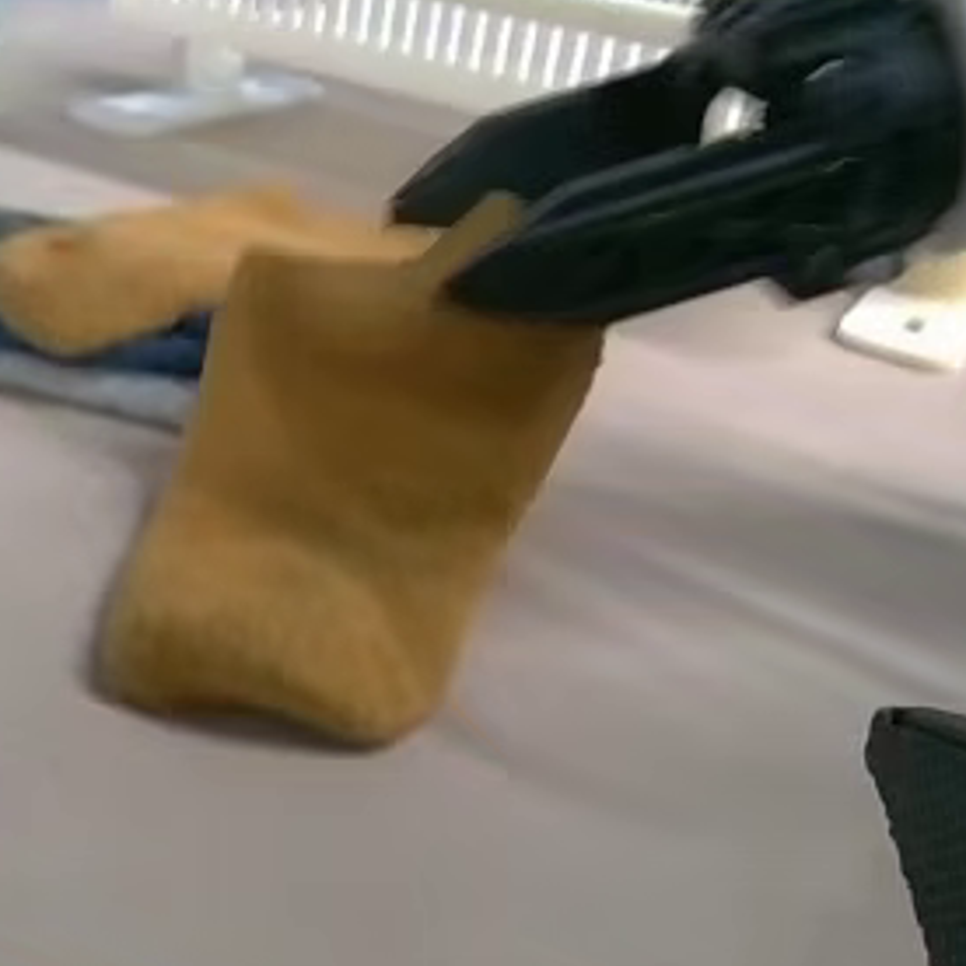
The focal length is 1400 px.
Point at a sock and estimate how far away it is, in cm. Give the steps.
Location: (379, 428)
Edges: (196, 407), (517, 527)
Apparent size = √((517 - 196)² + (527 - 407)²) = 343 px
Physical size ≈ 7.3 cm
Distance = focal length × physical size / apparent size = 1400 × 7.3 / 343 = 29.8 cm
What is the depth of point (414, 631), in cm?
26.8
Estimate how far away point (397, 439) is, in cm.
28.3
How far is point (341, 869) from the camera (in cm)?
22.9
